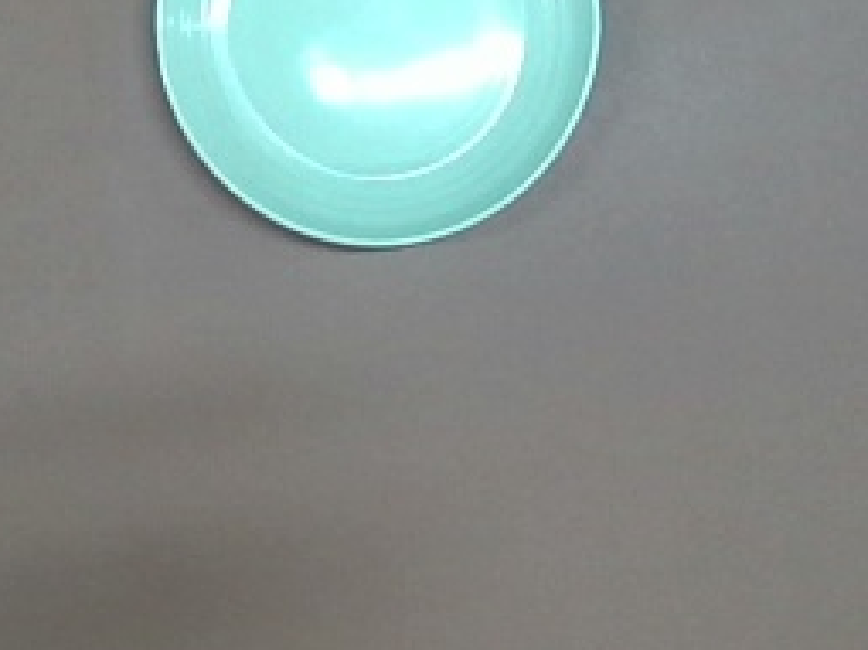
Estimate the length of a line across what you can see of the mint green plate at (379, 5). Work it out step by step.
Physical size ≈ 19.8 cm
Edges: (158, 23), (597, 23)
Apparent size = 597 − 158 = 439 px
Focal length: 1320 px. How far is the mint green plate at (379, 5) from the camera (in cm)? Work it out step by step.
Depth = focal length × physical size ÷ apparent size = 1320 × 19.8 ÷ 439 = 59.5 cm
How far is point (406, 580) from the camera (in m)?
0.623
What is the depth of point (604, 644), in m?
0.624
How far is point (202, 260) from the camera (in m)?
0.617
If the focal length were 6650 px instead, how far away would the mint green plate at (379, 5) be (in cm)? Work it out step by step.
Depth = focal length × physical size ÷ apparent size = 6650 × 19.8 ÷ 439 = 299.9 cm
